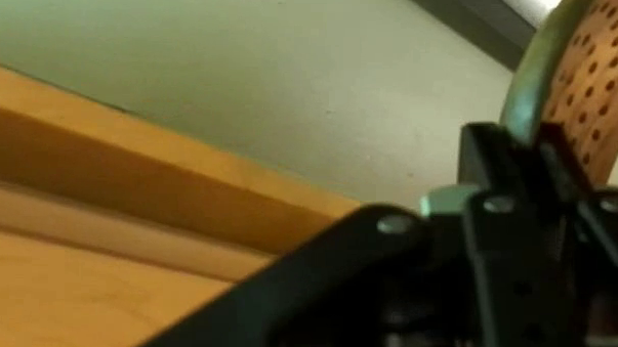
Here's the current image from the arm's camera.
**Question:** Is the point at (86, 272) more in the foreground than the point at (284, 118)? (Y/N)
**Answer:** Y

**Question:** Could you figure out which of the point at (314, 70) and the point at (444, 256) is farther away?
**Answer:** the point at (314, 70)

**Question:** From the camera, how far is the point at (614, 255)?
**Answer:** roughly 11.1 cm

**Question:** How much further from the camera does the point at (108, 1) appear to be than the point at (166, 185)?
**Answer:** roughly 28.2 cm

